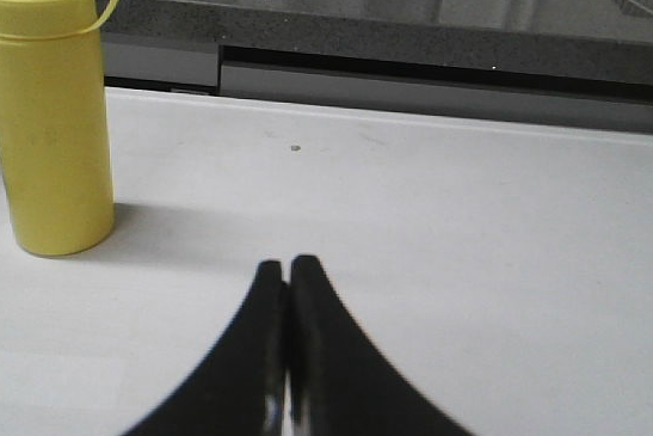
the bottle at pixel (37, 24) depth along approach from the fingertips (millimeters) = 200
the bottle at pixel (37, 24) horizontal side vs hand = left
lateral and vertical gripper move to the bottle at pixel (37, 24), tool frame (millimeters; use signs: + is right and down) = [-130, -22]
